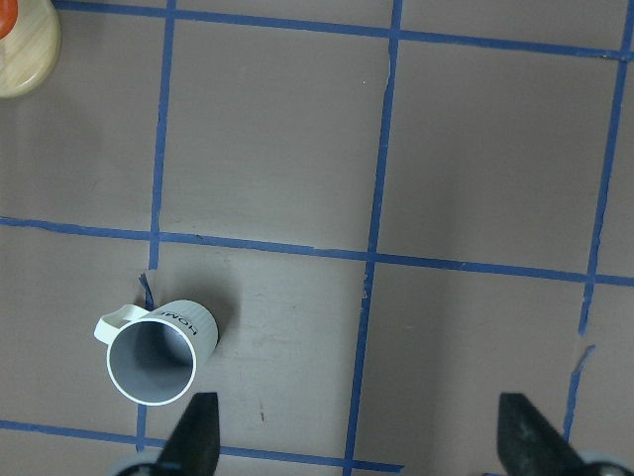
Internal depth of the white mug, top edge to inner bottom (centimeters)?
9.6
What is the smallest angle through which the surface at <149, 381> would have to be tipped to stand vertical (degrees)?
1
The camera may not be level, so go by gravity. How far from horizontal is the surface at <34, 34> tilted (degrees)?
10
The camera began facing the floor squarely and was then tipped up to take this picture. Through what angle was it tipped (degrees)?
5
